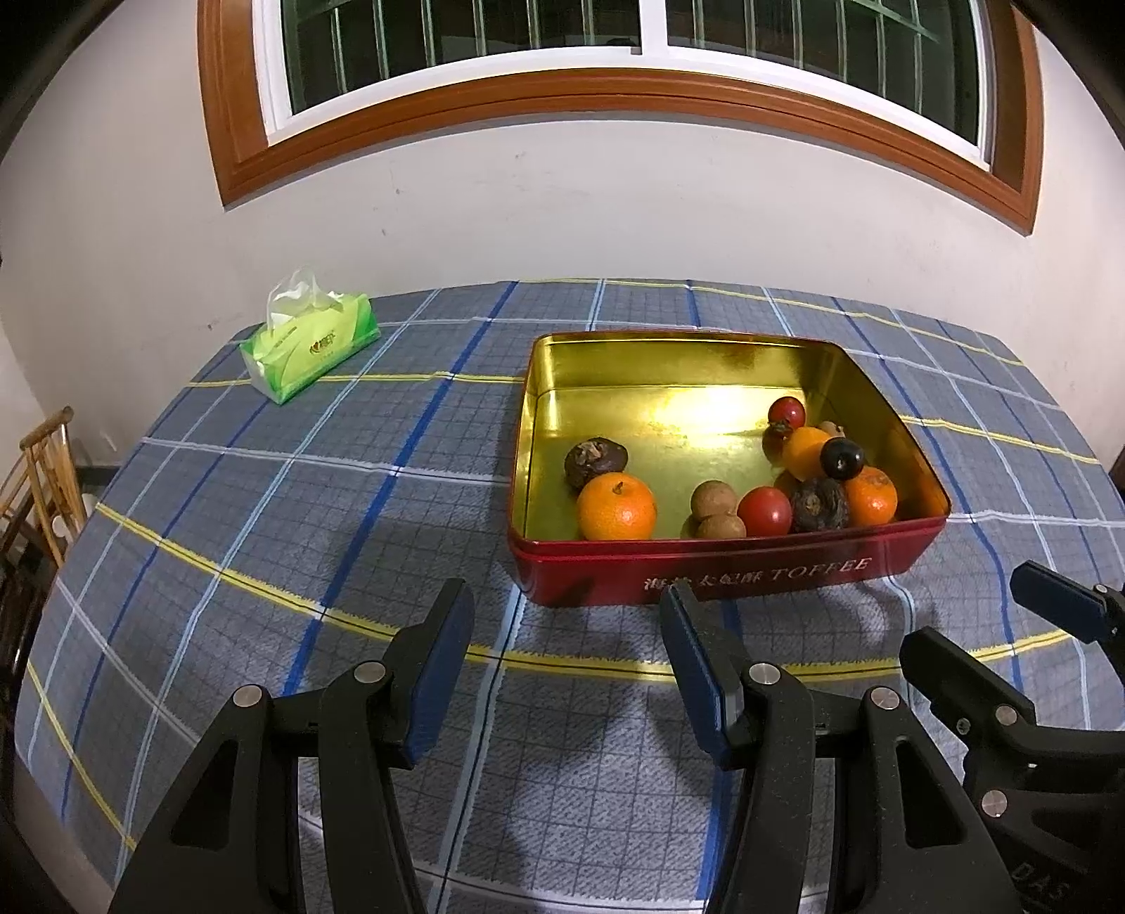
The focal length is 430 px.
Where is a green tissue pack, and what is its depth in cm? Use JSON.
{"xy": [310, 331], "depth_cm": 34.4}
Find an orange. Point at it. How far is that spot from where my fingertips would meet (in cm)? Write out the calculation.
Where the fingertips would meet: pixel (564, 588), depth ≈ 13.1 cm
Orange: pixel (615, 503), depth ≈ 20.5 cm
Ahead = object depth − fingertip depth = 20.5 − 13.1 = 7.4 cm
Right of the fingertips ≈ 2.4 cm
Down from the fingertips ≈ -2.2 cm
Straight-line distance = √(ahead² + right² + down²) = √(7.4² + 2.4² + (-2.2)²) = 8.1 cm
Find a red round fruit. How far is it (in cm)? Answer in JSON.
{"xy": [763, 509], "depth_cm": 20.3}
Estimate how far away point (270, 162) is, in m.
0.445
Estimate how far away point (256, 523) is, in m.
0.248
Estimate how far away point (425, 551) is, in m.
0.229
